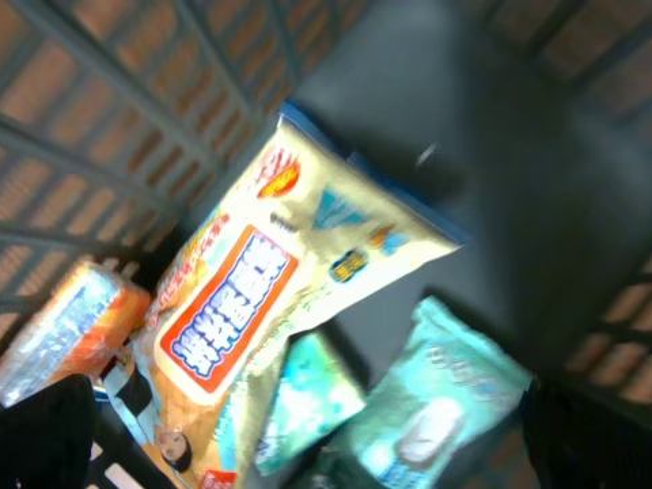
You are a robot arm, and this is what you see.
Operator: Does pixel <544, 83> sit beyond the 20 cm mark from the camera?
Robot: yep
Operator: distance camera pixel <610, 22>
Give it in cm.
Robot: 22.5 cm
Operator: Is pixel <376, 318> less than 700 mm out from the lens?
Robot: yep
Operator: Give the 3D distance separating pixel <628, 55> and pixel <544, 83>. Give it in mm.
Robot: 54 mm
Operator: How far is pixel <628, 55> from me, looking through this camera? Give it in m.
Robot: 0.233 m
